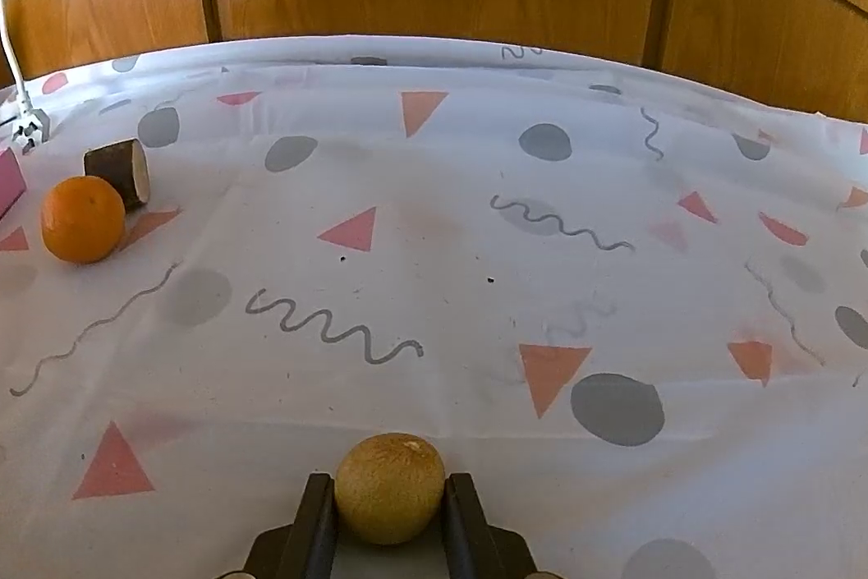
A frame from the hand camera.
Starting at the middle of the photo, does the path to the tangerine located at x=81, y=217 head towards or away from the right border?
=> Away from
For someone standing behind the camera and looking the same way, is the tangerine located at x=81, y=217 to their right or left?
=> Left
Were both items moved onto the same ray from the camera without changing their distances, which would be the occluded one, the small yellow fruit located at x=392, y=476 or the tangerine located at x=81, y=217?
=> The tangerine
